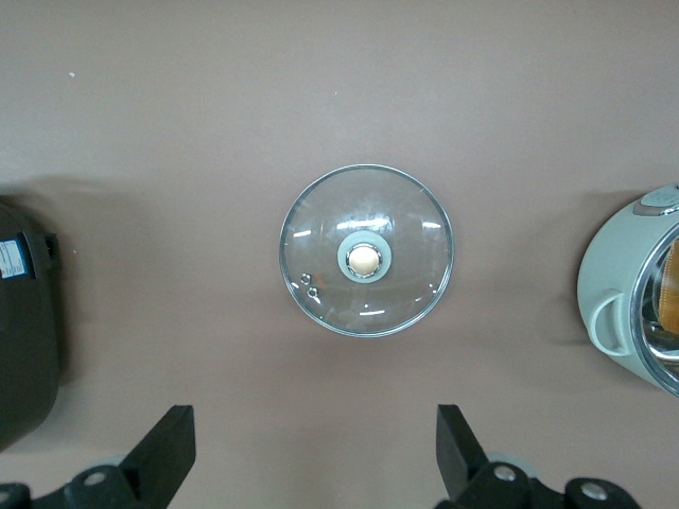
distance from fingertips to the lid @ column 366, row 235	40.5 cm
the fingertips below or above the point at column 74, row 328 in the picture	below
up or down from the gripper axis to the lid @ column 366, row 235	up
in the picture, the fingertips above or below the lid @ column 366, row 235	below
